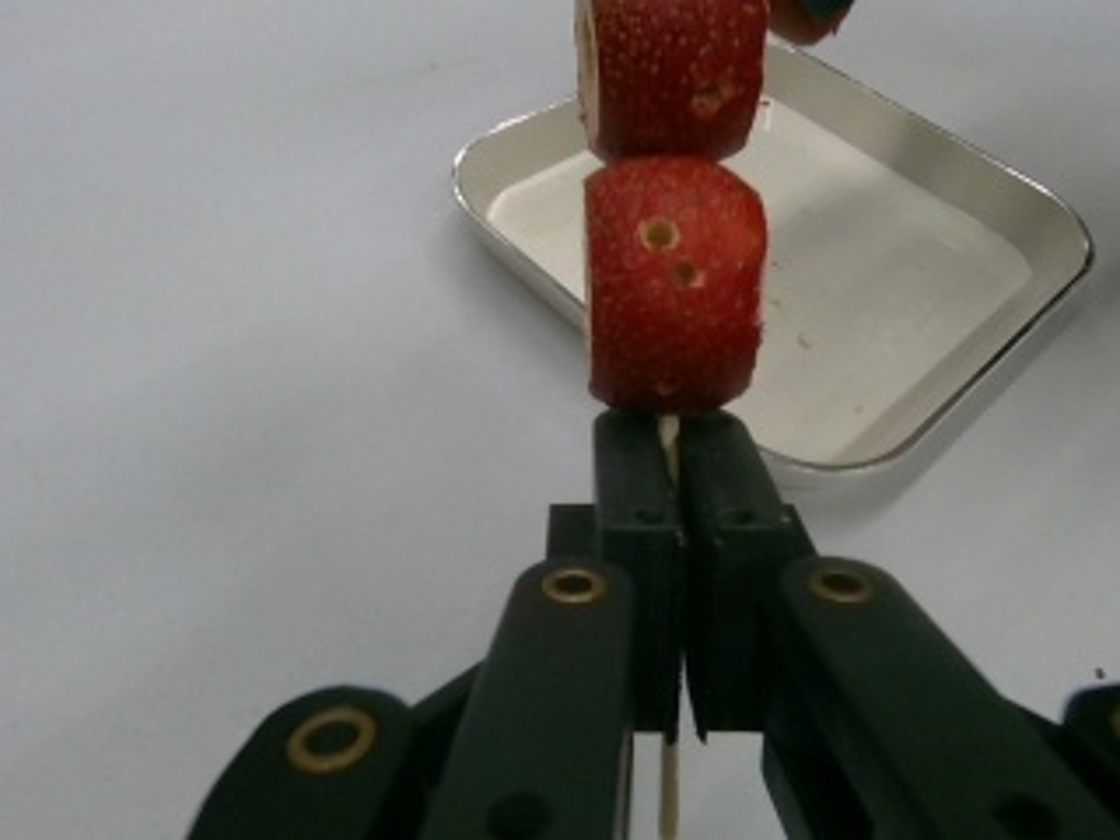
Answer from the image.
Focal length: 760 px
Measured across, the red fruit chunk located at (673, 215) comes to 2 centimeters.
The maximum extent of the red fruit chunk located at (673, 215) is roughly 3 centimeters.
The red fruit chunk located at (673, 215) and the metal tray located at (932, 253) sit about 18 centimeters from each other.
